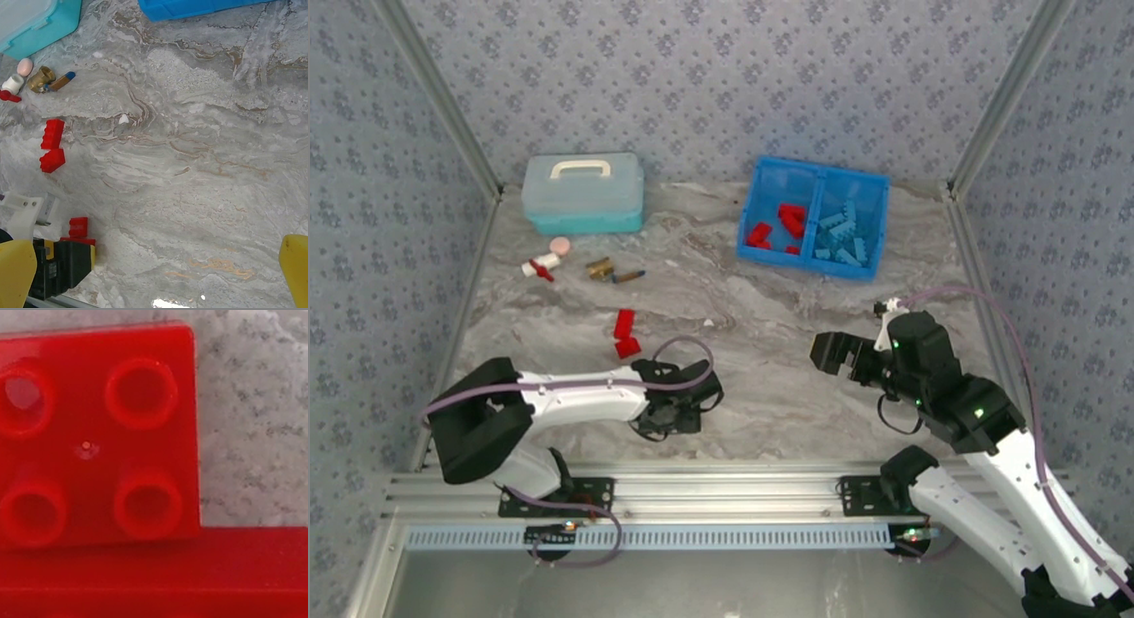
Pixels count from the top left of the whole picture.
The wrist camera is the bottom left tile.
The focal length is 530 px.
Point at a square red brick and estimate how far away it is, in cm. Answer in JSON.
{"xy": [83, 434], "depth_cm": 7.4}
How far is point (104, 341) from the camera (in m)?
0.071
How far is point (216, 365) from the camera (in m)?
0.081
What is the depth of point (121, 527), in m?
0.074
